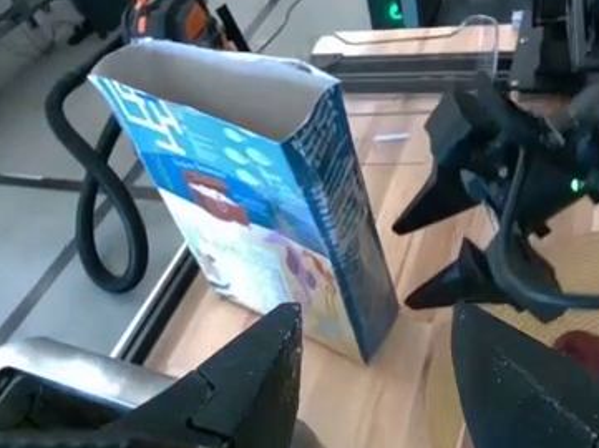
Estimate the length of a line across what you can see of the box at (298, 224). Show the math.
Real span ≈ 30.0 cm
Edges: (194, 47), (374, 354)
Span in pixels = √((374 - 194)² + (354 - 47)²) = 356 px
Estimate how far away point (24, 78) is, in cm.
356.1
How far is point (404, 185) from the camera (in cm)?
65.5
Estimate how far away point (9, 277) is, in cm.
217.3
